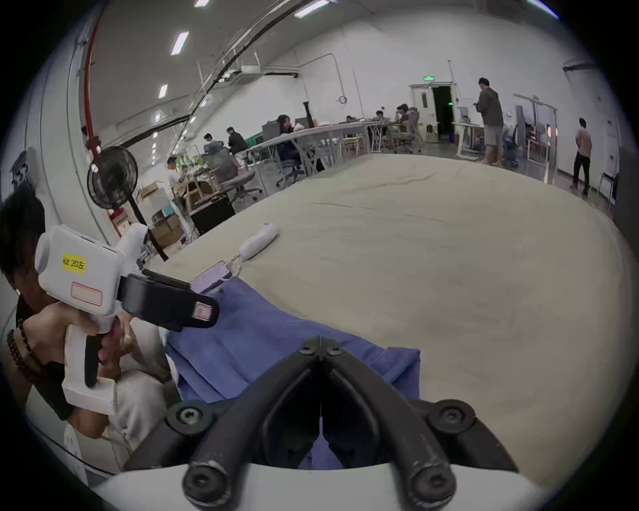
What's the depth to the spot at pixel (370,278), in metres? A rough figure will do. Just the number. 0.29
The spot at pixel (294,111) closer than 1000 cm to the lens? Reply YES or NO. YES
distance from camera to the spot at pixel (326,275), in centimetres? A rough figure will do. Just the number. 32
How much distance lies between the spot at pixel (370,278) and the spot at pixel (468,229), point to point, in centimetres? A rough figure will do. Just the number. 26
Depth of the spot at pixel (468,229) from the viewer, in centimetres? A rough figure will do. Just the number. 32
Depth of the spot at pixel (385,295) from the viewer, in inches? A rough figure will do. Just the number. 10
